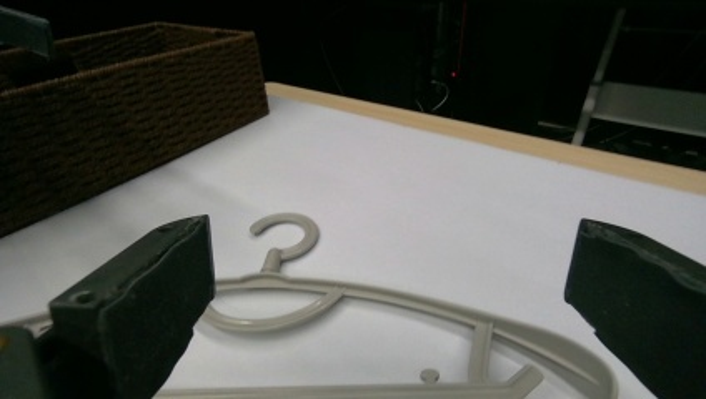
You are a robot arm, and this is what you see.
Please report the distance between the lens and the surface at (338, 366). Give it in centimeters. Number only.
22.9
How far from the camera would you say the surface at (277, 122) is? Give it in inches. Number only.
21.5
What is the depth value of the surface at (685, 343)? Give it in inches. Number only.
2.5
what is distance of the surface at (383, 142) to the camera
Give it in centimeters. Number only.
47.3
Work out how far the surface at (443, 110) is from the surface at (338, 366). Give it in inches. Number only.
68.9
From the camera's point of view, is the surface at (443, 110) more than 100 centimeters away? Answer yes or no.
yes
